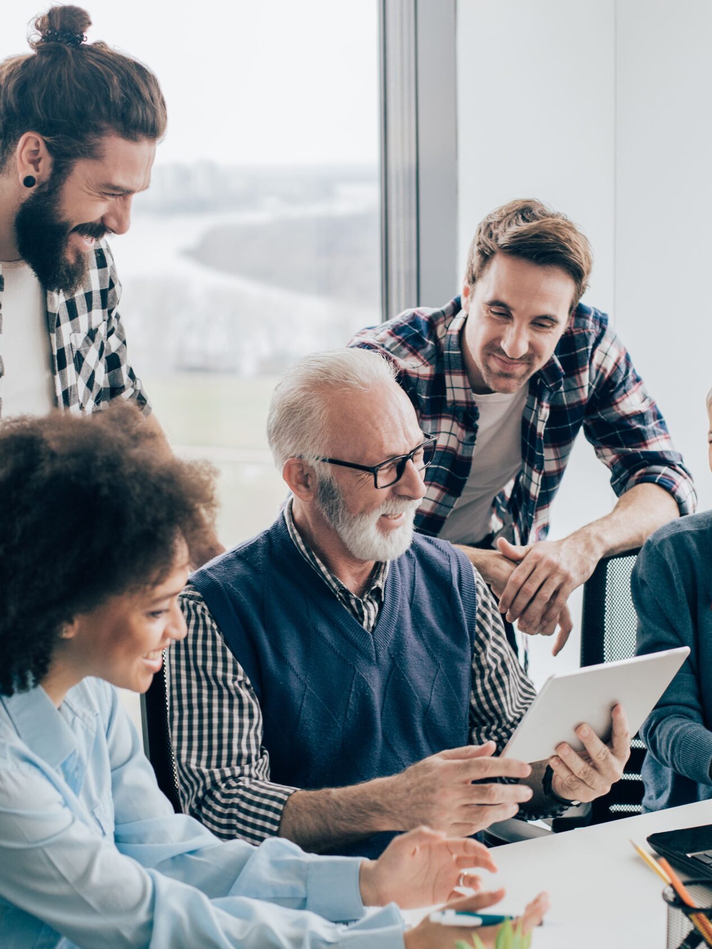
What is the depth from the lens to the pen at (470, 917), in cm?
123.9
